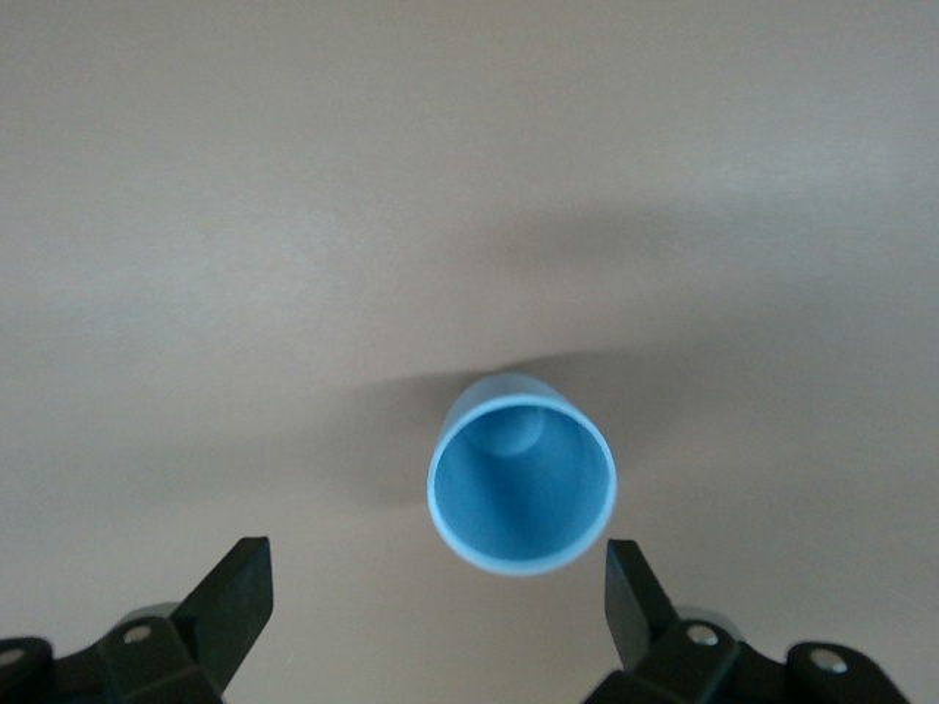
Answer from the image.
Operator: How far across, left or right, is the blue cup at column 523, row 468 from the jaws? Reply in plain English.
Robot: For the fingers to line up with the blue cup at column 523, row 468, the hand should shift 37 millimeters to the right.
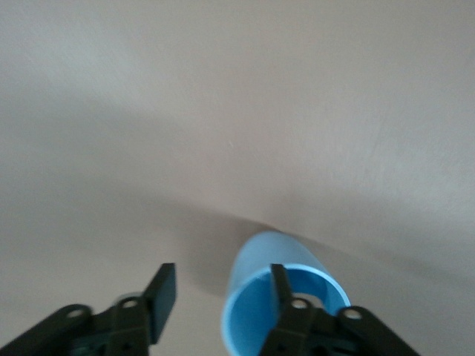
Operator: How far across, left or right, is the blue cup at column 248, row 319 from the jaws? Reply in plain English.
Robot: For the fingers to line up with the blue cup at column 248, row 319, the hand should shift 16 millimeters to the right.
